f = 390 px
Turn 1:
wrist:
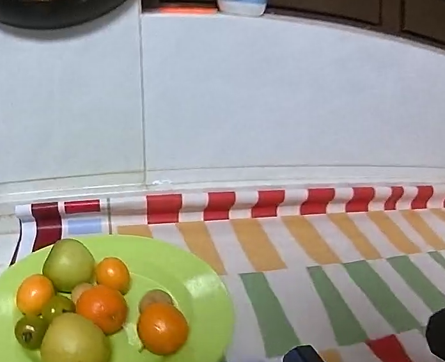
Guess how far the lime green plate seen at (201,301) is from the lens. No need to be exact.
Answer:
33 centimetres
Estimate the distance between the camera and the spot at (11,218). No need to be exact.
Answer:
42 centimetres
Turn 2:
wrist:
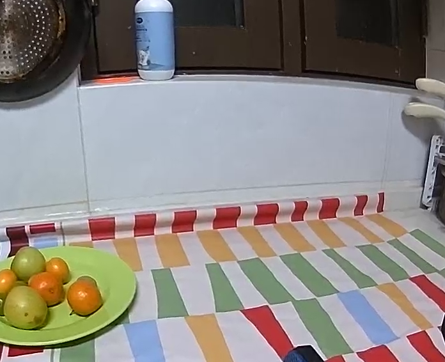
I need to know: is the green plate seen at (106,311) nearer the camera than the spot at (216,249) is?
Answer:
yes
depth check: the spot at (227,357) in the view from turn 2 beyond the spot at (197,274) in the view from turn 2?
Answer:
no
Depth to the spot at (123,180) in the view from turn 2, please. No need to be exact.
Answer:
62 centimetres
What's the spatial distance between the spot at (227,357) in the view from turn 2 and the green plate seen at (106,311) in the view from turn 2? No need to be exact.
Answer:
15 centimetres
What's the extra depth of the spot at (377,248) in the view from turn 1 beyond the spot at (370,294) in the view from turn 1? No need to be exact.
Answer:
9 centimetres
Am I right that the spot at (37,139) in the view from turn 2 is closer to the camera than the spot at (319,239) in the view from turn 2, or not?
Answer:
yes
